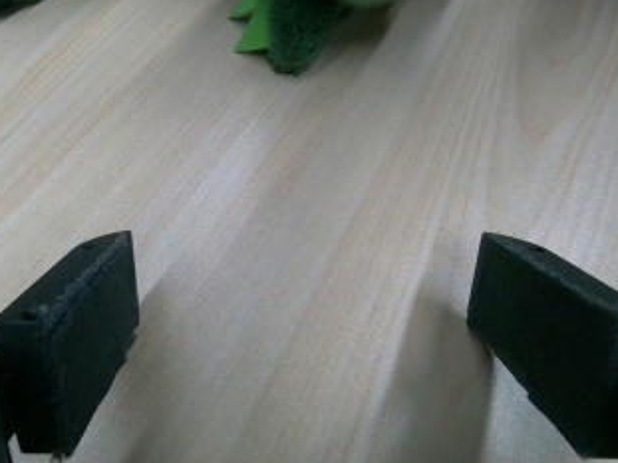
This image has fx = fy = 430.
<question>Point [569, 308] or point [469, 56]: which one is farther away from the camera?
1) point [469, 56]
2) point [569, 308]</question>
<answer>1</answer>
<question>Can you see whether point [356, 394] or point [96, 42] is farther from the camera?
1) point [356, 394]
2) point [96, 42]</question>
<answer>2</answer>
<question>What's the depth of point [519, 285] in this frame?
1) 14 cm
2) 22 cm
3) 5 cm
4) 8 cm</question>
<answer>4</answer>
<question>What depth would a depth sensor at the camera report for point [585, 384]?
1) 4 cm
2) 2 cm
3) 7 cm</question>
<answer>3</answer>
